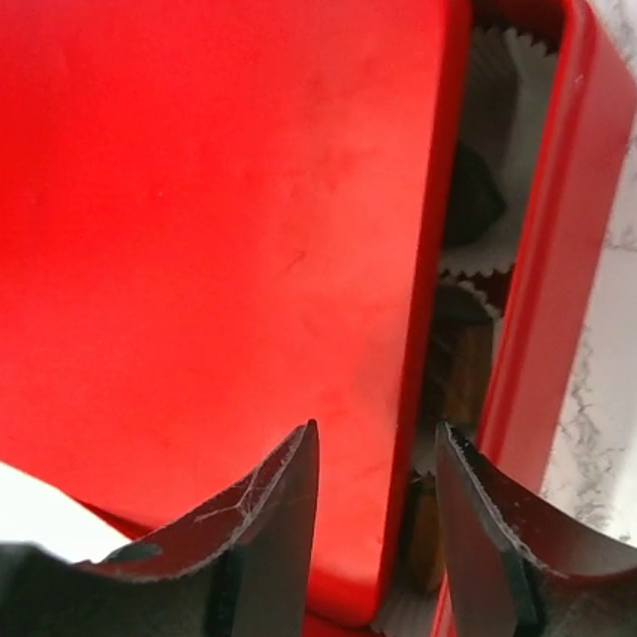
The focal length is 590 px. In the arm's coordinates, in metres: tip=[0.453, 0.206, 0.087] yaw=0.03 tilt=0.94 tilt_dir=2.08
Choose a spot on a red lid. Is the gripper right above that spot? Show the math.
Red lid: at (177, 225)
Spot straight below the gripper: (465, 412)
Offset right in the image ~ -0.081 m
Offset up in the image ~ 0.063 m
Image right, in the arm's axes = (cos(yaw), sin(yaw)) = (cos(0.03), sin(0.03)) = (1.000, 0.030)
Image up, in the arm's axes = (-sin(yaw), cos(yaw)) = (-0.030, 1.000)
Move = offset right * image right + offset up * image up = -0.081 * (1.000, 0.030) + 0.063 * (-0.030, 1.000) = (-0.083, 0.061) m
Goal = tip + move = (0.453, 0.206) + (-0.083, 0.061) = (0.370, 0.267) m
Distance to move = sqrt((-0.083)**2 + 0.061**2) = 0.103 m
Lined up (within 0.02 m)? 0.103 >= 0.02, so no
